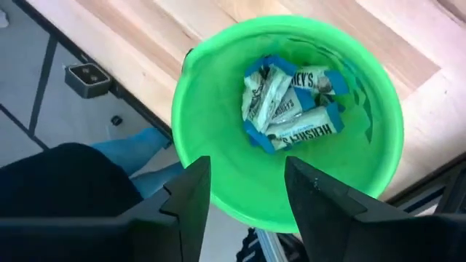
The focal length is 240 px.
1. Determine if the end effector, advanced 20 cm along its pointing direction, would still be short of the green bucket near x=219, y=183.
[A] Yes
[B] No
[B]
2. How much should the claw move across and up or down to aim at the green bucket near x=219, y=183?
[A] right by 2.2 cm, down by 7.1 cm
[B] right by 2.2 cm, up by 7.1 cm
[C] left by 2.2 cm, down by 7.1 cm
[D] left by 2.2 cm, up by 7.1 cm
[C]
